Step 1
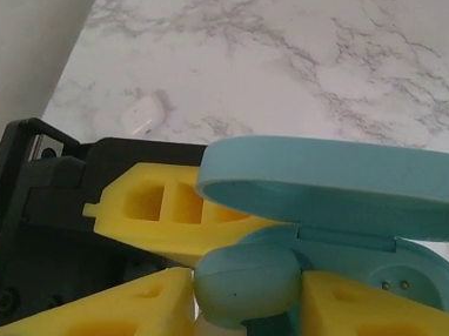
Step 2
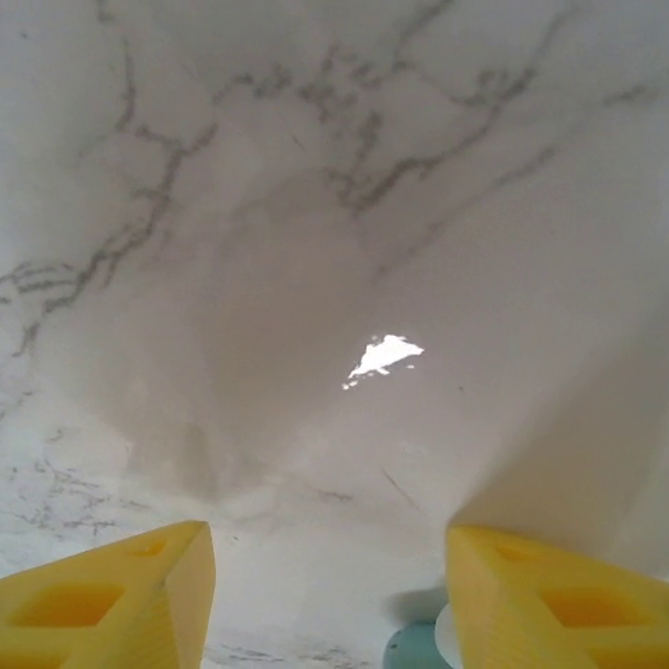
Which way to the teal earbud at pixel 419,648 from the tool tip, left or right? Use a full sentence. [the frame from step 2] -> Relative to the end effector, the teal earbud at pixel 419,648 falls on the right.
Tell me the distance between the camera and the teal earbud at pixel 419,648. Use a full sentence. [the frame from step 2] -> The depth of the teal earbud at pixel 419,648 is 10.4 centimeters.
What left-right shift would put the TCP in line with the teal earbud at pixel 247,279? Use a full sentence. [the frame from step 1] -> Lining my fingers up with the teal earbud at pixel 247,279 takes a sideways move of 0.1 centimeters left.
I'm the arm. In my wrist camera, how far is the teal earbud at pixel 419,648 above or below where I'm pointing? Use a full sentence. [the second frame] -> In gripper coordinates, the vertical delta from the gripper's pointing axis to the teal earbud at pixel 419,648 is 2.7 centimeters down.
